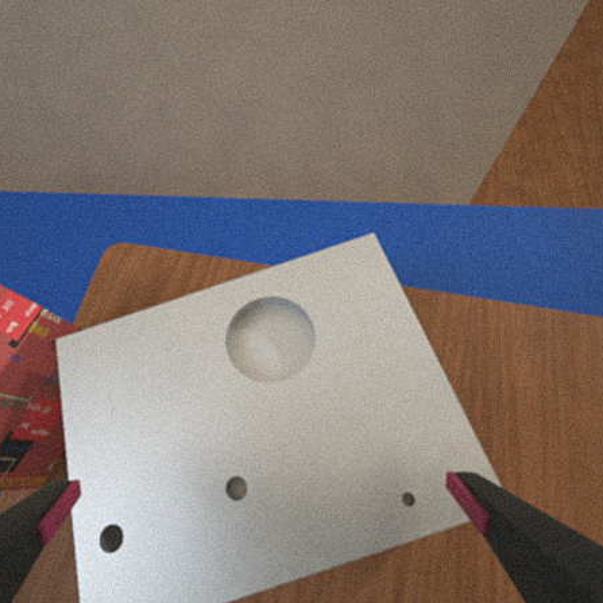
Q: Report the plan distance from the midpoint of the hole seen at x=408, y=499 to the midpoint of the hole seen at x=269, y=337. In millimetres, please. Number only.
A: 79
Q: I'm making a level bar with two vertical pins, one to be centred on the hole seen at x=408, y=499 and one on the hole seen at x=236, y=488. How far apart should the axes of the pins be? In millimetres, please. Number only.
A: 62
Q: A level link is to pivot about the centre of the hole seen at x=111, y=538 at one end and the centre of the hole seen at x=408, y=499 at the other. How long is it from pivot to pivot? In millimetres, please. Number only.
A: 110
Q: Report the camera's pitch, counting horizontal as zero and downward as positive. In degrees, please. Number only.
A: 67
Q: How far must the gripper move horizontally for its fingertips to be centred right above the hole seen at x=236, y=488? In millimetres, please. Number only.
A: 15
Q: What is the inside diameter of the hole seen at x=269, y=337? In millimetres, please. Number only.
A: 39
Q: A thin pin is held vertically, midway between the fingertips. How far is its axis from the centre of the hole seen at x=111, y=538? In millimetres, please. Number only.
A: 65
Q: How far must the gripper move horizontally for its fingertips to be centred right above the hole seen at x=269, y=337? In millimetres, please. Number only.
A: 55
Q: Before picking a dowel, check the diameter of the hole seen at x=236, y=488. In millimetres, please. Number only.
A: 9
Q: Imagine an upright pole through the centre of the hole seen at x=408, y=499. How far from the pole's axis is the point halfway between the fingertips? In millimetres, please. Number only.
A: 48
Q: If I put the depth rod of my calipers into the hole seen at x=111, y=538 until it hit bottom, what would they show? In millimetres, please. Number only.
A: 11
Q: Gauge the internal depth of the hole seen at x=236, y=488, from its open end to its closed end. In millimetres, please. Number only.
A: 10
